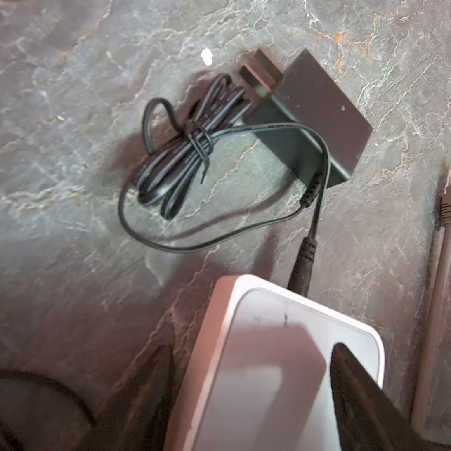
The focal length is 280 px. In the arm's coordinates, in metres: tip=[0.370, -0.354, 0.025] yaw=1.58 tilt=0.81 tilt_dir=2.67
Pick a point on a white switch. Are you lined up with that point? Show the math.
White switch: at (282, 367)
Spot straight below the gripper: (249, 363)
Error right in the picture ~ 0.008 m
Error up in the picture ~ 0.000 m
Picture right, in the arm's axes = (cos(yaw), sin(yaw)) = (cos(1.58), sin(1.58)) = (-0.009, 1.000)
Picture up, in the arm's axes = (-sin(yaw), cos(yaw)) = (-1.000, -0.009)
Move = error right * picture right + error up * picture up = 0.008 * (-0.009, 1.000) + 0.000 * (-1.000, -0.009) = (0.000, 0.008) m
New position = tip + move = (0.370, -0.354) + (0.000, 0.008) = (0.370, -0.346) m
Length of the move = sqrt(0.000**2 + 0.008**2) = 0.008 m
Lined up (within 0.02 m)? 0.008 < 0.02, so yes
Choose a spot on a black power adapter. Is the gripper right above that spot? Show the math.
Black power adapter: at (312, 114)
Spot straight below the gripper: (249, 363)
Error right in the picture ~ 0.025 m
Error up in the picture ~ 0.089 m
Picture right, in the arm's axes = (cos(yaw), sin(yaw)) = (cos(1.58), sin(1.58)) = (-0.009, 1.000)
Picture up, in the arm's axes = (-sin(yaw), cos(yaw)) = (-1.000, -0.009)
Move = error right * picture right + error up * picture up = 0.025 * (-0.009, 1.000) + 0.089 * (-1.000, -0.009) = (-0.089, 0.024) m
New position = tip + move = (0.370, -0.354) + (-0.089, 0.024) = (0.281, -0.330) m
Length of the move = sqrt((-0.089)**2 + 0.024**2) = 0.092 m
Lined up (within 0.02 m)? 0.092 >= 0.02, so no
